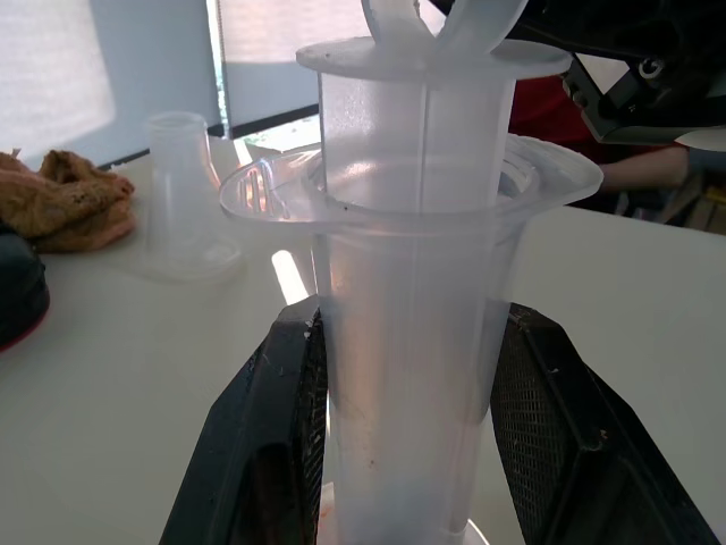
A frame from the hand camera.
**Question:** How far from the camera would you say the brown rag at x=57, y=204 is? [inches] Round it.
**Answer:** Depth: 15in.

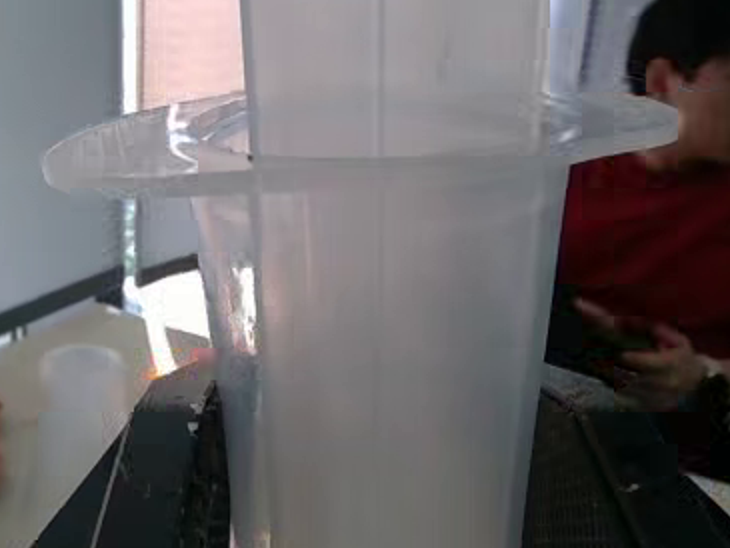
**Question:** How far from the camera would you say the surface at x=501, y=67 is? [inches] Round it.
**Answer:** Depth: 3in.

